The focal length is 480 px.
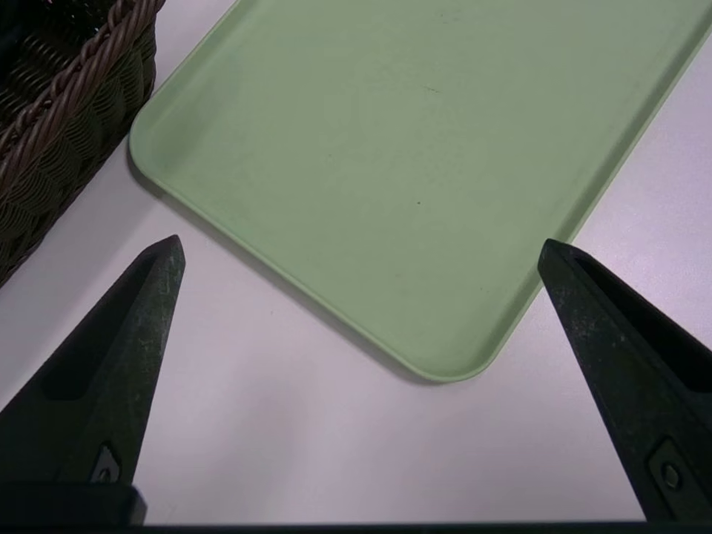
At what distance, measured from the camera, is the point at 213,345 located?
28.6 centimetres

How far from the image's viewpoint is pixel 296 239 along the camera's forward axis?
0.297 metres

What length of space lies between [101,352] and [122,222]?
9.95 inches

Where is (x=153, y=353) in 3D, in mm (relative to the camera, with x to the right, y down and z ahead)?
(-43, 18, 99)

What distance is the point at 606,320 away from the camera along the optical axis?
98 millimetres

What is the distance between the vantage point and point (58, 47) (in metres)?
0.315

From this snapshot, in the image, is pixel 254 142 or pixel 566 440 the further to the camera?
pixel 254 142

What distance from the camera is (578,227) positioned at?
0.976 feet

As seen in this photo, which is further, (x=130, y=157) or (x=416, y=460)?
(x=130, y=157)

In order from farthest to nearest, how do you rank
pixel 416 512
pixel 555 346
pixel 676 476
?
pixel 555 346
pixel 416 512
pixel 676 476

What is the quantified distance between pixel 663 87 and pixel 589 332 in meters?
0.294

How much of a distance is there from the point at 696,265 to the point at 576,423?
4.76 inches

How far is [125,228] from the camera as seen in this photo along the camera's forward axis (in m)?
0.302

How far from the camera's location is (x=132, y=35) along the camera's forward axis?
22.2 cm

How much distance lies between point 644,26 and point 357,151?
0.694 feet

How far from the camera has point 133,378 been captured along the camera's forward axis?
87mm

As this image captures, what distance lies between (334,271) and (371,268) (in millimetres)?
22

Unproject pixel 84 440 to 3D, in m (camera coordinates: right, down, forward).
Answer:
(-0.040, 0.025, 0.067)

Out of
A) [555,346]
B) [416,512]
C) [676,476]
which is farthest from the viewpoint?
[555,346]

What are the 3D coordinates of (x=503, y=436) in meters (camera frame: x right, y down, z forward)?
(0.083, 0.096, 0.276)

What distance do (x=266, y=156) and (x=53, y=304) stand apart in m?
0.166

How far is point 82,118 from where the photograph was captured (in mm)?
243

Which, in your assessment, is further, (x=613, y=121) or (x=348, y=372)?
(x=613, y=121)
